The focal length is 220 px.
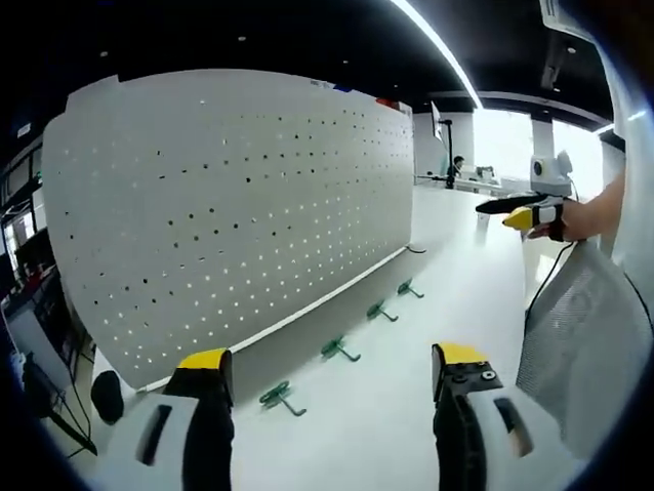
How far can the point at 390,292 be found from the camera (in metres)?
0.400

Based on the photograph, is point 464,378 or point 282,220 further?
point 282,220

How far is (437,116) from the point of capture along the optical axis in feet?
5.643

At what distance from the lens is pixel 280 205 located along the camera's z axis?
28.5 cm

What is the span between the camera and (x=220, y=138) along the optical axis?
0.204m

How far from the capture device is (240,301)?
27.3 cm

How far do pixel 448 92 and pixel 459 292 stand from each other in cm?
526.2

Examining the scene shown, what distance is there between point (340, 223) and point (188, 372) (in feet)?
1.092

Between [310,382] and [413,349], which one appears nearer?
[310,382]

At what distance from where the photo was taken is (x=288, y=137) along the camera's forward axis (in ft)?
0.868

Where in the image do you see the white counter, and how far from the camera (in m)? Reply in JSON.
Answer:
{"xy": [409, 409], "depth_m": 0.176}

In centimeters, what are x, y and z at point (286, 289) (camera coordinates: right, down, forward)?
(-6.2, 6.8, 32.5)

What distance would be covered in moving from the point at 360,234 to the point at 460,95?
5.290 metres

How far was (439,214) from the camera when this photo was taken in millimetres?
917

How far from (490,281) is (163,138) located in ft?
2.017

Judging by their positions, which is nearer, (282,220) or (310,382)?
(310,382)

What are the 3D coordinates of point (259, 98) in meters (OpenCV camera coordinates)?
(-0.085, -0.185, 0.219)

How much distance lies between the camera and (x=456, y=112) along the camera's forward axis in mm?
3995
